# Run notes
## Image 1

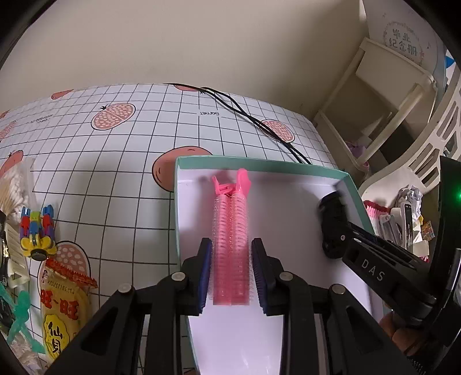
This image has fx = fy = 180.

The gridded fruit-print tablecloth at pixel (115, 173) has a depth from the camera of 5.9 inches.
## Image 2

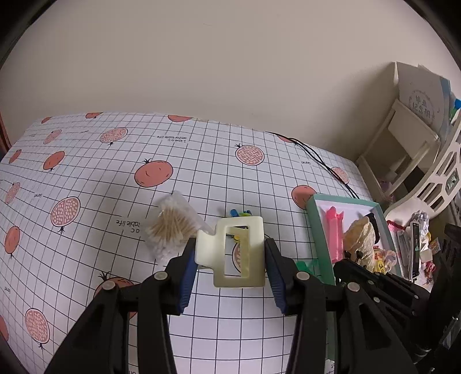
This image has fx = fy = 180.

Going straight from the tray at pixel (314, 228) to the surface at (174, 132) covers 13.8 inches.
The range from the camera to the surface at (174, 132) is 14.6 inches.
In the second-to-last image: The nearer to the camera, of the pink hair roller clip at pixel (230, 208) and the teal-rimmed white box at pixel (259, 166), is the pink hair roller clip.
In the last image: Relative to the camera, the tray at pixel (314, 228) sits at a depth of 10.8 inches.
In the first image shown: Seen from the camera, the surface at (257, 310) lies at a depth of 4.8 inches.
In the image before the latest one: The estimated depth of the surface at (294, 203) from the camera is 7.5 inches.
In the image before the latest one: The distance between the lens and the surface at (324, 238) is 6.8 inches.
